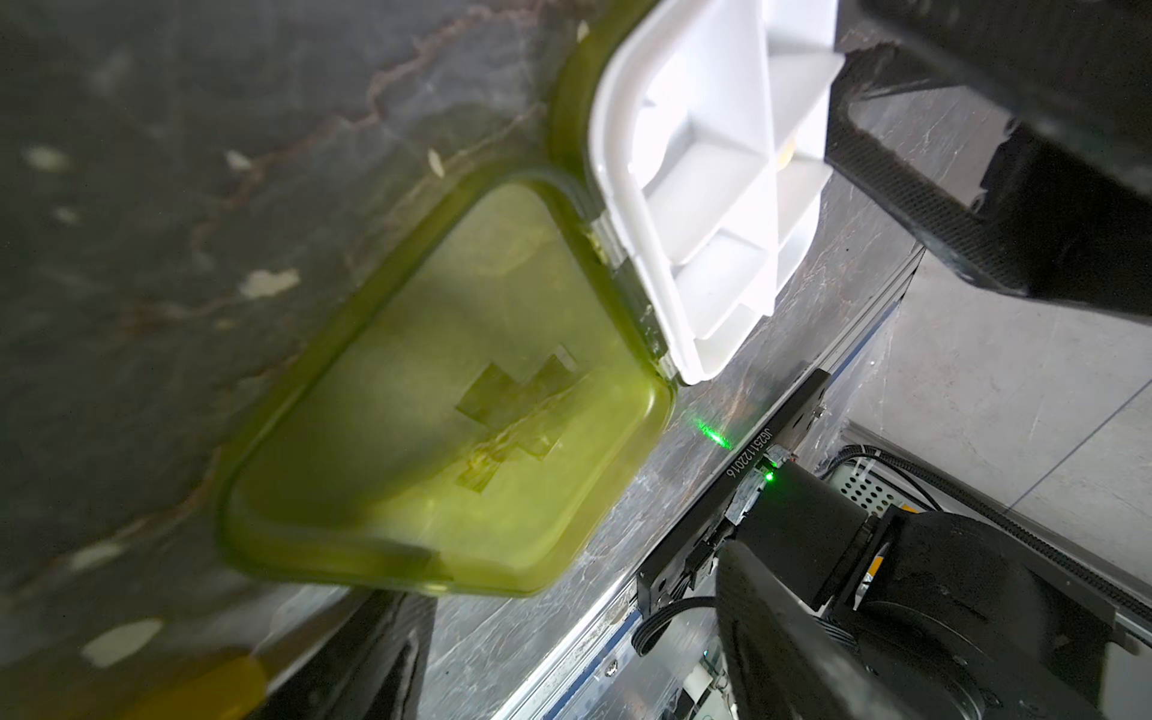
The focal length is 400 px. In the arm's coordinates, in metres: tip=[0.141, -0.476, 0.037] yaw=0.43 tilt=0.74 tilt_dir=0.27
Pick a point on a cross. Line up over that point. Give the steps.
Cross: pixel (508, 425)
Going straight down, the gripper lands at: (517, 505)
Error right in the picture ≈ 0.000 m
Error up in the picture ≈ 0.029 m
Picture right, in the arm's axes = (cos(yaw), sin(yaw)) = (cos(0.43), sin(0.43)) = (0.909, 0.417)
Picture up, in the arm's axes = (-sin(yaw), cos(yaw)) = (-0.417, 0.909)
Move = error right × picture right + error up × picture up = 0.000 × (0.909, 0.417) + 0.029 × (-0.417, 0.909) = (-0.012, 0.026) m
Goal = tip + move = (0.141, -0.476) + (-0.012, 0.026) = (0.129, -0.450) m
Distance to move = √((-0.012)² + 0.026²) = 0.029 m
Lined up already (within 0.02 m)? 0.029 ≥ 0.02, so no
